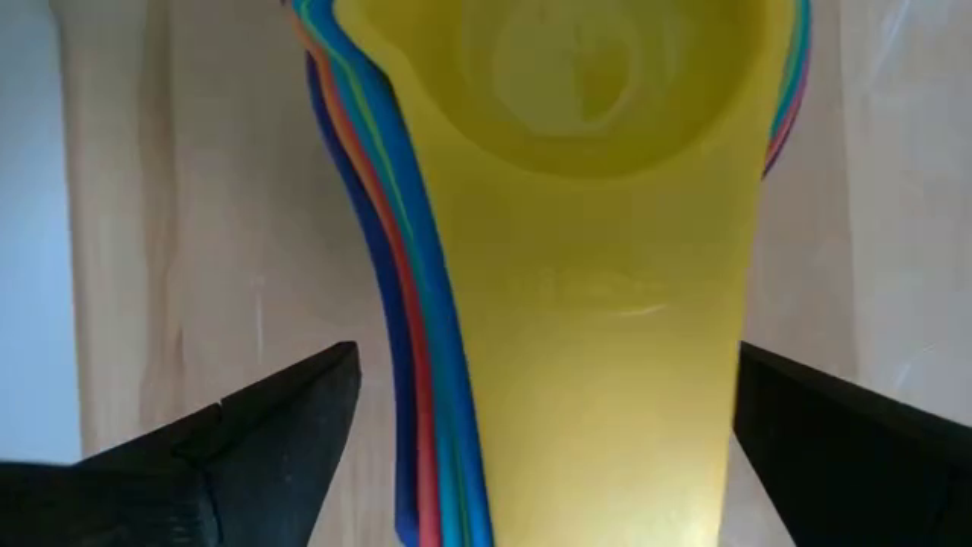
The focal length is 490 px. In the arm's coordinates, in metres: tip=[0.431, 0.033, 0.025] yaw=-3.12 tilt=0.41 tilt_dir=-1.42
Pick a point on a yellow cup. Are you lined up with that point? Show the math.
Yellow cup: at (608, 91)
Going straight down, the gripper lands at: (535, 360)
Offset right in the image ≈ 0.009 m
Offset up in the image ≈ 0.044 m
Image right, in the arm's axes = (cos(yaw), sin(yaw)) = (cos(-3.12), sin(-3.12)) = (-1.000, -0.022)
Image up, in the arm's axes = (-sin(yaw), cos(yaw)) = (0.022, -1.000)
Move = offset right × image right + offset up × image up = 0.009 × (-1.000, -0.022) + 0.044 × (0.022, -1.000) = (-0.008, -0.044) m
Target = tip + move = (0.431, 0.033) + (-0.008, -0.044) = (0.423, -0.011) m
Distance to move = √((-0.008)² + (-0.044)²) = 0.045 m
Lined up (within 0.02 m)? 0.045 ≥ 0.02, so no
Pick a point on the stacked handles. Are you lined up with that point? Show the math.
Stacked handles: at (593, 411)
Going straight down, the gripper lands at: (535, 360)
Offset right in the image ≈ 0.007 m
Offset up in the image ≈ -0.003 m
Image right, in the arm's axes = (cos(yaw), sin(yaw)) = (cos(-3.12), sin(-3.12)) = (-1.000, -0.022)
Image up, in the arm's axes = (-sin(yaw), cos(yaw)) = (0.022, -1.000)
Move = offset right × image right + offset up × image up = 0.007 × (-1.000, -0.022) + (-0.003) × (0.022, -1.000) = (-0.007, 0.003) m
Target = tip + move = (0.431, 0.033) + (-0.007, 0.003) = (0.424, 0.036) m
Distance to move = √((-0.007)² + 0.003²) = 0.008 m
Lined up (within 0.02 m)? 0.008 < 0.02, so yes
